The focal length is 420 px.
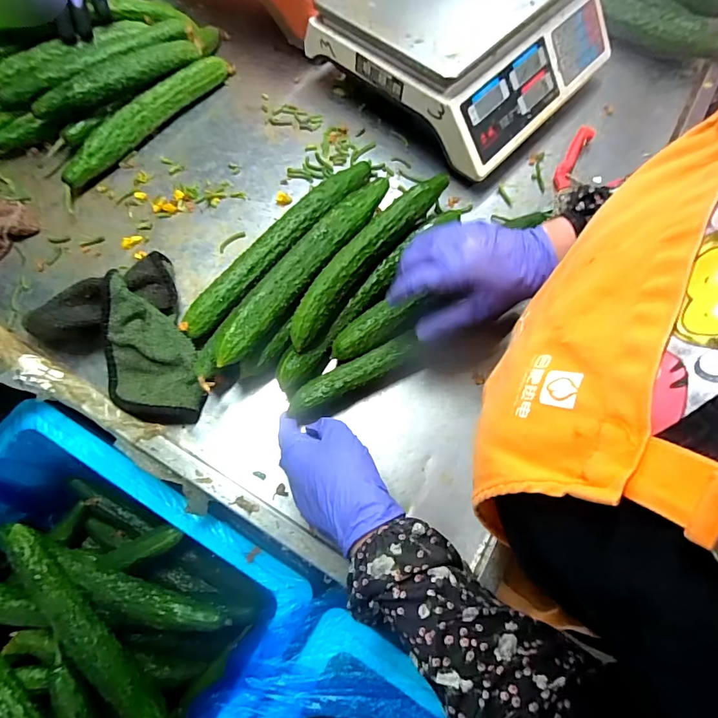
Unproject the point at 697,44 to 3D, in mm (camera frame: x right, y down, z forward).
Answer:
(499, -465, 626)

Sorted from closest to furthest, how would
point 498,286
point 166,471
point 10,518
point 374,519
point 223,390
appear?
point 374,519, point 498,286, point 166,471, point 223,390, point 10,518

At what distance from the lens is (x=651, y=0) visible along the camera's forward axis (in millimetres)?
661

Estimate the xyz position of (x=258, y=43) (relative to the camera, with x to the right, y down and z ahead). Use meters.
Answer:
(-0.155, -0.486, 0.654)

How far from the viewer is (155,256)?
48.7 centimetres

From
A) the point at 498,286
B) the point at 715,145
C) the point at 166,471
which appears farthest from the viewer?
the point at 166,471

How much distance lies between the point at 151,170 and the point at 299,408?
0.396 m

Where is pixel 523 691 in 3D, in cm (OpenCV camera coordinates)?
(9.9, 20.0, 25.5)

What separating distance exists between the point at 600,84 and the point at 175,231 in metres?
0.663

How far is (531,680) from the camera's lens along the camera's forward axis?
260 mm

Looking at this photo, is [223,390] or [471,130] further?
[471,130]

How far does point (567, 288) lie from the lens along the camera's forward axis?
0.242m

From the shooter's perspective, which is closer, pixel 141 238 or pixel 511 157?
pixel 141 238

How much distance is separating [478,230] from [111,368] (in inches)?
15.01

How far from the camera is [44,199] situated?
53.7 cm

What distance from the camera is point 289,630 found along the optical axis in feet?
1.375

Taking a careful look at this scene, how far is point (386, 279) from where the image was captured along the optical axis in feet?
1.555

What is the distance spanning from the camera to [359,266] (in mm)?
449

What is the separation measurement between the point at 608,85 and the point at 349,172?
1.479 ft

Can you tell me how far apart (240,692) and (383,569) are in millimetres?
242

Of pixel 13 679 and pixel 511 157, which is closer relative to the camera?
pixel 13 679

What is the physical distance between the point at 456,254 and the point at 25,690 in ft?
2.042

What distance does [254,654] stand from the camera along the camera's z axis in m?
0.415
